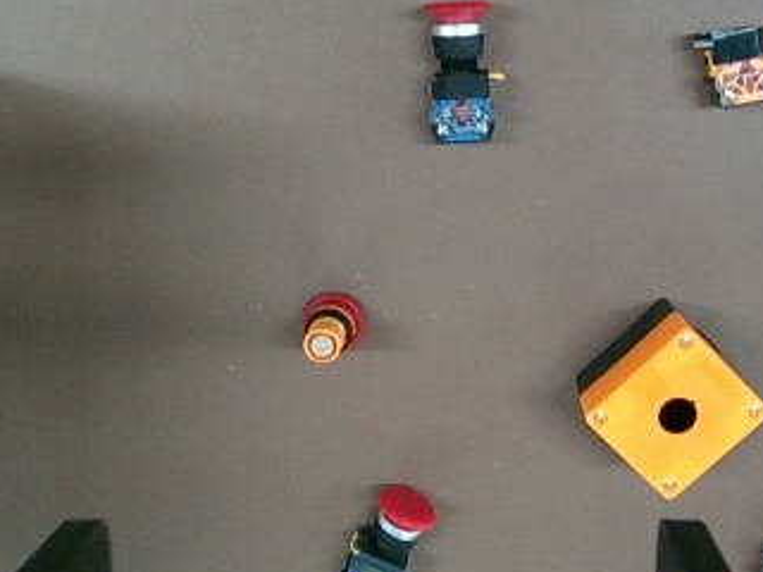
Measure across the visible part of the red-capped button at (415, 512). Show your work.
Real size ~ 3.6 cm
Opposite edges: (383, 496), (434, 522)
Size in the image = sqrt((434 - 383)**2 + (522 - 496)**2) = 57 px
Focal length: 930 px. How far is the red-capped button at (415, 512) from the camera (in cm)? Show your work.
Distance from the camera = focal length * real size / size in the image = 930 * 3.6 / 57 = 58.7 cm
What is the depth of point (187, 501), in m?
0.600
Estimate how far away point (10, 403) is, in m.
0.587
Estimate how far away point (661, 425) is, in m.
0.516
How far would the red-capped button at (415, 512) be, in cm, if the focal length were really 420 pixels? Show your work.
Distance from the camera = focal length * real size / size in the image = 420 * 3.6 / 57 = 26.5 cm
